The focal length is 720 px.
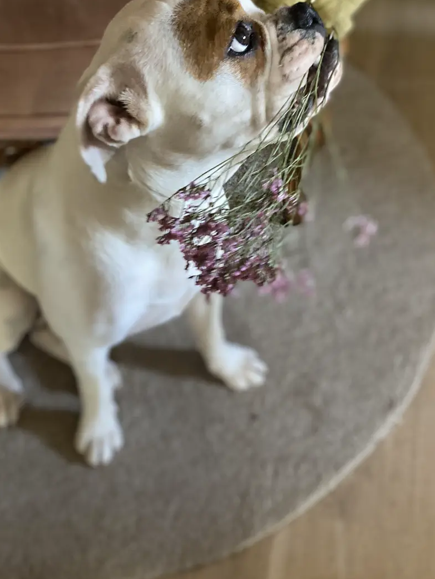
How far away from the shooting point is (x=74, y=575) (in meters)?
1.45

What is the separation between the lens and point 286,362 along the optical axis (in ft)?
5.60

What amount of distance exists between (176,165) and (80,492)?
86 centimetres

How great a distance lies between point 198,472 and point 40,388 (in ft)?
1.39

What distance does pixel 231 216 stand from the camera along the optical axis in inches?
37.4

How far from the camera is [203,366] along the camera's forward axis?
5.59 ft

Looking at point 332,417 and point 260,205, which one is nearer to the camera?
point 260,205

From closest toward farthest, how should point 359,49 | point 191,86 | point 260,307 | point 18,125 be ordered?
point 191,86 < point 18,125 < point 260,307 < point 359,49

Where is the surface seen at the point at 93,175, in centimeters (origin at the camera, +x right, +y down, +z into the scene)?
(-17, -16, 100)

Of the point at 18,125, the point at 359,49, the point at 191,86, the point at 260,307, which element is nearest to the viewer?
the point at 191,86

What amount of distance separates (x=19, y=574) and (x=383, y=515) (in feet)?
2.52

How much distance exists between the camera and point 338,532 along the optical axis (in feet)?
4.99

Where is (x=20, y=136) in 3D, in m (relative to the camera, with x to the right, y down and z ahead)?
(-0.39, -0.30, 1.43)

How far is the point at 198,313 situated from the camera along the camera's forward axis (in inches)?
58.9

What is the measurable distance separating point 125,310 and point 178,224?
0.29 metres

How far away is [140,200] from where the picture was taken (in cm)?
104

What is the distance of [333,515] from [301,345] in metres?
0.40

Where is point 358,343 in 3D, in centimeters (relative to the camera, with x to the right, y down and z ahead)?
(33, 13, 174)

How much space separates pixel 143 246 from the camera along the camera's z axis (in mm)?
1109

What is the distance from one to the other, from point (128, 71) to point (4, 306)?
68cm

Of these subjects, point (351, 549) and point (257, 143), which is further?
point (351, 549)

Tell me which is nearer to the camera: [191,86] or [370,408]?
[191,86]

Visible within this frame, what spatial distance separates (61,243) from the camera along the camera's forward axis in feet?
3.70
